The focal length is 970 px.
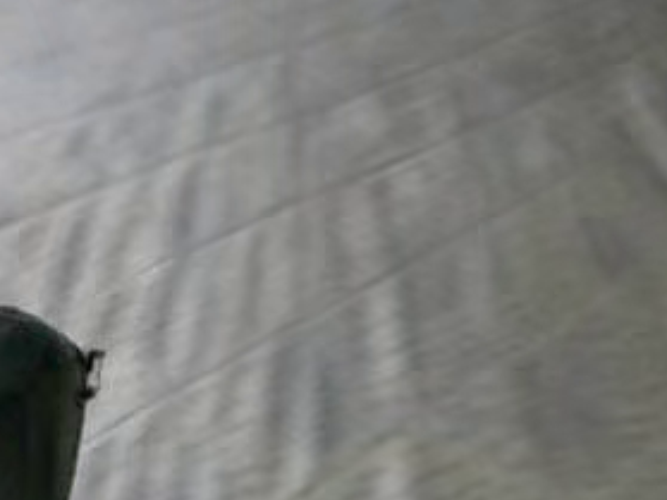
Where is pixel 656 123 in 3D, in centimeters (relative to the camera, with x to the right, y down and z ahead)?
(28.7, -11.1, 88.5)

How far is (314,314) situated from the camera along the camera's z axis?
61.9 centimetres

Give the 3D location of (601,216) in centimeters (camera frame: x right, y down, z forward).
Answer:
(20.4, -2.4, 75.3)

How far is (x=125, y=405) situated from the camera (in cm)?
53.7

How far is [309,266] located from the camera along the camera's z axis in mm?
658

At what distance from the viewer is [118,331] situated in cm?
58.6

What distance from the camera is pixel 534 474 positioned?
0.532 metres

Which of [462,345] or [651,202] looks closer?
[462,345]

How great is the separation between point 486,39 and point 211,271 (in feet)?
1.527

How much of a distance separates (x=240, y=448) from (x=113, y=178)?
27.4cm

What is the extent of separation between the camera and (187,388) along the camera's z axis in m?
0.553

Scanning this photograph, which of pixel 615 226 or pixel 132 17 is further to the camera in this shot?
pixel 132 17

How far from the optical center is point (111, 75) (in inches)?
32.99

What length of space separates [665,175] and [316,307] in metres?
0.355

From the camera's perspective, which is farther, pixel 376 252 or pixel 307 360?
pixel 376 252

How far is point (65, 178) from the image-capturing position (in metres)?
0.710

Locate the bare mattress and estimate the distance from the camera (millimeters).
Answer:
(352, 238), 690 millimeters

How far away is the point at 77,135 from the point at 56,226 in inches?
4.72
